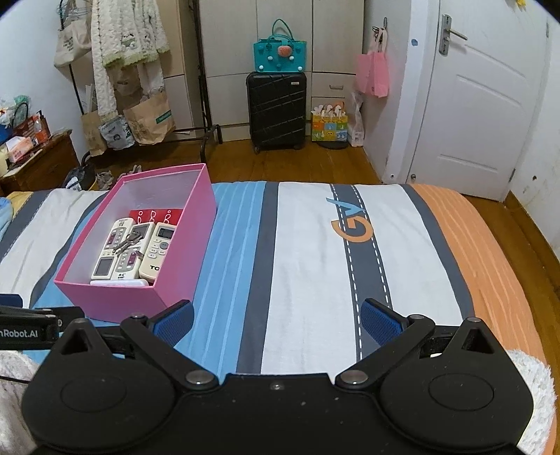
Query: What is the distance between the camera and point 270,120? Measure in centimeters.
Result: 148.4 centimeters
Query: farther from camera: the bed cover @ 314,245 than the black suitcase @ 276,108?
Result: nope
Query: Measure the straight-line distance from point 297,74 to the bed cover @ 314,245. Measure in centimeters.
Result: 129.1 centimeters
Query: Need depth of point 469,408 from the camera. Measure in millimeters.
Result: 36 millimeters
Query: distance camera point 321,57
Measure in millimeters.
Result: 1367 millimeters
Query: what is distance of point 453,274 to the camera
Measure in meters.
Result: 0.370 meters
